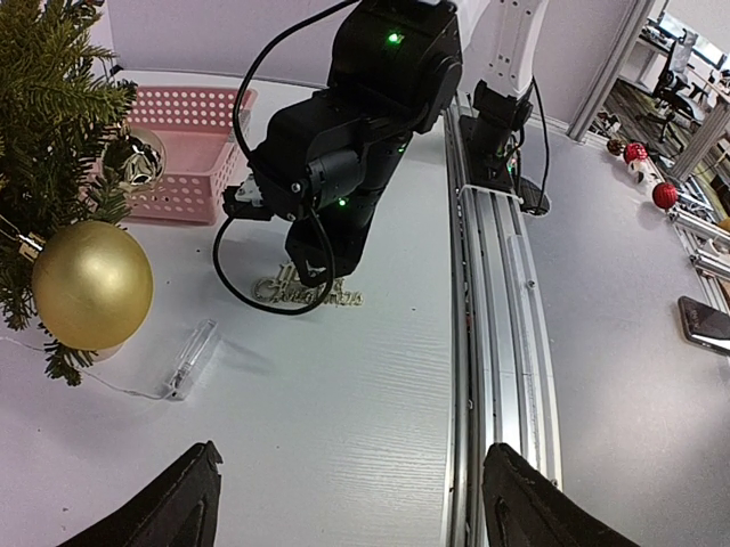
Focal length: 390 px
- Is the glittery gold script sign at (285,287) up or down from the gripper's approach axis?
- Go down.
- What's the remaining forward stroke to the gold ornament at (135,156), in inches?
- 7.9 inches or so.
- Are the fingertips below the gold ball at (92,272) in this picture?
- Yes.
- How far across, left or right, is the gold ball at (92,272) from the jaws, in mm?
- It's 104 millimetres left.
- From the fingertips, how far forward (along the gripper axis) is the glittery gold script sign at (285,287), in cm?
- 30.3 centimetres more.
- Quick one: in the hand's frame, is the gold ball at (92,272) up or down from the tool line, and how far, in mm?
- For the arm to point straight at the gold ball at (92,272), its up/down shift in the gripper's frame is 30 millimetres up.
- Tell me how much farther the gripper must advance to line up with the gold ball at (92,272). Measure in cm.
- Approx. 5.5 centimetres.
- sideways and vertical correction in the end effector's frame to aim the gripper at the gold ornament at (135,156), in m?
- Move the gripper 0.164 metres left and 0.055 metres up.
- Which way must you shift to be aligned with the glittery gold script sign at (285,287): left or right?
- From what I can see, left.
